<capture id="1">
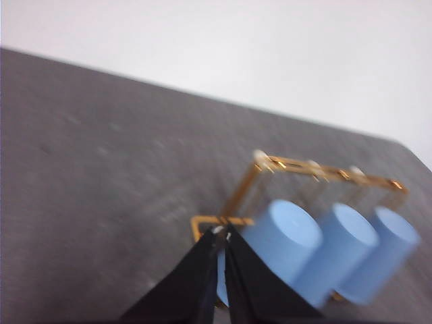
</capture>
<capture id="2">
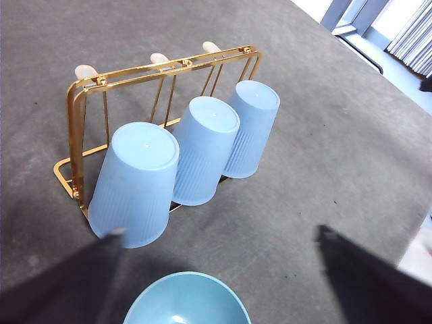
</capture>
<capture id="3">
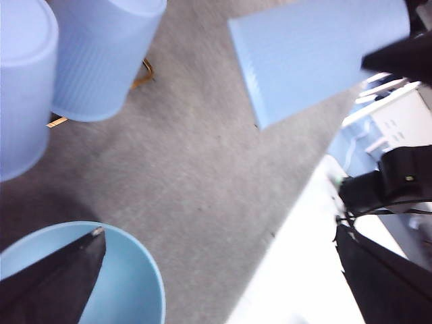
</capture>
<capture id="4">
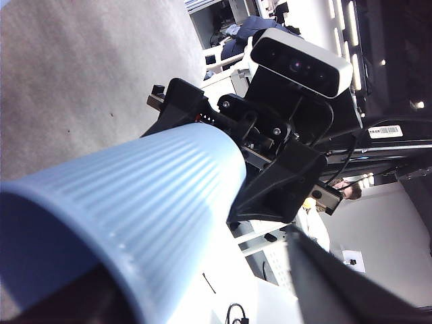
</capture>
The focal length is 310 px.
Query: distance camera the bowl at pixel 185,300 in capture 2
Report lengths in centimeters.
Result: ~31.7 cm
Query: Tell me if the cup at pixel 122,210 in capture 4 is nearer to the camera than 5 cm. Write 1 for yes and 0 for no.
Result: 0
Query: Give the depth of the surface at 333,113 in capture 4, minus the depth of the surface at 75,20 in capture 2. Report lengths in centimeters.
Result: -34.5 cm
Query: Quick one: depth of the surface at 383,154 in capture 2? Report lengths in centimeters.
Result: ~63.8 cm
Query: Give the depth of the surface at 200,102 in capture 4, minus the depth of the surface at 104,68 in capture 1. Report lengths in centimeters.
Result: -45.5 cm
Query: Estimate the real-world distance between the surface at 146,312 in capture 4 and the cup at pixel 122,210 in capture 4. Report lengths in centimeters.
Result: ~2.5 cm
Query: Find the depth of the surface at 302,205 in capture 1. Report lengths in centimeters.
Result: ~58.5 cm
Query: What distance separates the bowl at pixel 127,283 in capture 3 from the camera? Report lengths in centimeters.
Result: ~26.9 cm
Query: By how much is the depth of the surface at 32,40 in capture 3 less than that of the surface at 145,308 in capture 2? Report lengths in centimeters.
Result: 14.2 cm
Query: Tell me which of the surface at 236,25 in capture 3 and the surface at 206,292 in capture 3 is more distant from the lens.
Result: The surface at 206,292 in capture 3
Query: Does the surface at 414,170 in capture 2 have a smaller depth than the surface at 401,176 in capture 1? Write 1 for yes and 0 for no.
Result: 1
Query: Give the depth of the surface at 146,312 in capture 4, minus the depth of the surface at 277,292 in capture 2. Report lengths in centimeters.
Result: -30.9 cm
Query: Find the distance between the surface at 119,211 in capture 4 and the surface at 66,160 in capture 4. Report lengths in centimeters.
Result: ~24.4 cm
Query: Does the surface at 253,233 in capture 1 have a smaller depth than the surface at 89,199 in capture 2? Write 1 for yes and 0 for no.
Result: 1
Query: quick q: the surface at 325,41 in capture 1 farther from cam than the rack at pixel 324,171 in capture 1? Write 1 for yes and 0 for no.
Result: 1
